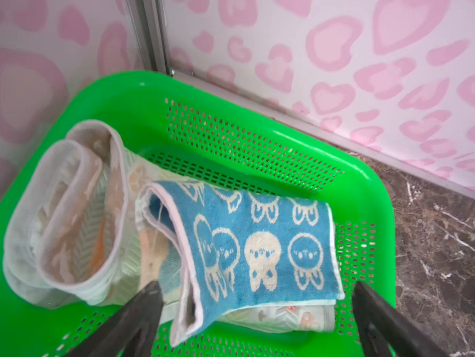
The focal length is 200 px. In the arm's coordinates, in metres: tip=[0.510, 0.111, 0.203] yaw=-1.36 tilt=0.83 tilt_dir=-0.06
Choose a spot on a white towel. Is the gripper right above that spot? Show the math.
White towel: at (70, 216)
Where the gripper would land: (219, 270)
Offset right in the picture ~ -0.124 m
Offset up in the picture ~ 0.044 m
Picture right, in the arm's axes = (cos(yaw), sin(yaw)) = (cos(-1.36), sin(-1.36)) = (0.209, -0.978)
Picture up, in the arm's axes = (-sin(yaw), cos(yaw)) = (0.978, 0.209)
Move = offset right * picture right + offset up * picture up = -0.124 * (0.209, -0.978) + 0.044 * (0.978, 0.209) = (0.017, 0.130) m
New position = tip + move = (0.510, 0.111) + (0.017, 0.130) = (0.527, 0.241) m
Distance to move = sqrt(0.017**2 + 0.130**2) = 0.131 m
Lined up (within 0.02 m)? 0.131 >= 0.02, so no
